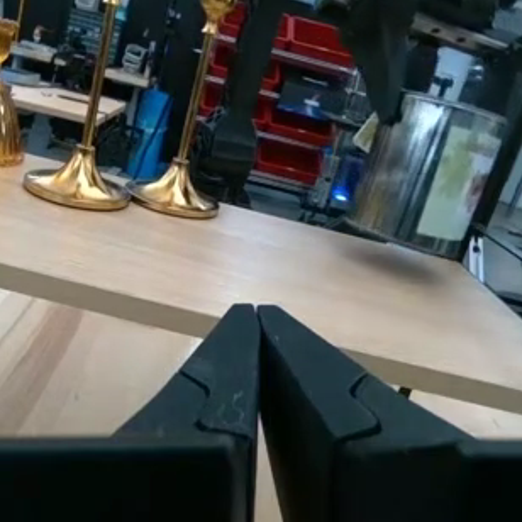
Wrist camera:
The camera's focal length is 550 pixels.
Q1. Check this for me: is the silver cylinder wider than 0.09 metres?
A) No
B) Yes
A1. A

Q2. Toward the gold candle holder at (166, 194), how far does the silver cylinder at (434, 151) need to go in each camera direction: left/right, up/down, forward/back?
A) 0.167 metres left / 0.024 metres up / 0.033 metres forward
B) 0.167 metres left / 0.024 metres down / 0.033 metres forward
C) 0.167 metres right / 0.024 metres down / 0.033 metres forward
D) 0.167 metres right / 0.024 metres up / 0.033 metres forward
A2. B

